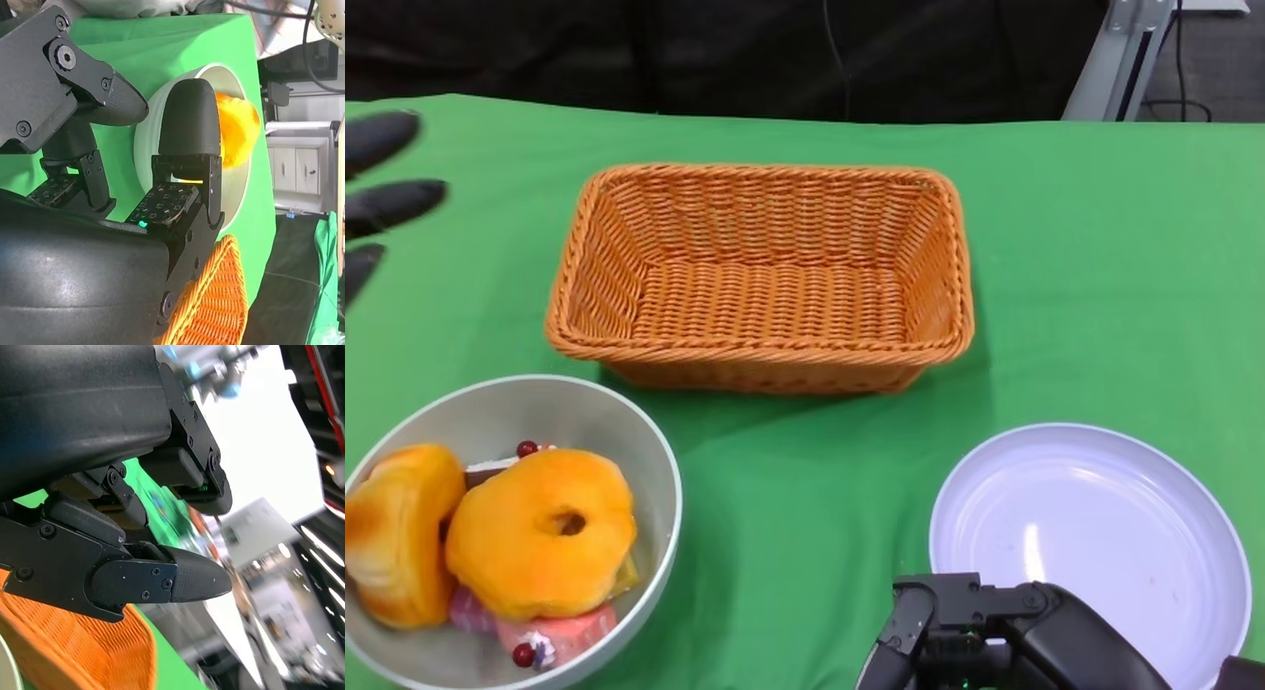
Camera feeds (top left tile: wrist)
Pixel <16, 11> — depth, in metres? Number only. 0.87
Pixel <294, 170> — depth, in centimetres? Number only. 215
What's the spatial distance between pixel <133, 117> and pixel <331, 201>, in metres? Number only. 2.22
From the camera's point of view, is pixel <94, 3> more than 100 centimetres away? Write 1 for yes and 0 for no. 0
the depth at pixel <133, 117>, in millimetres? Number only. 149
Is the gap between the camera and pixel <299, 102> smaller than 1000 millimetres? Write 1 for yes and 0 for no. 0
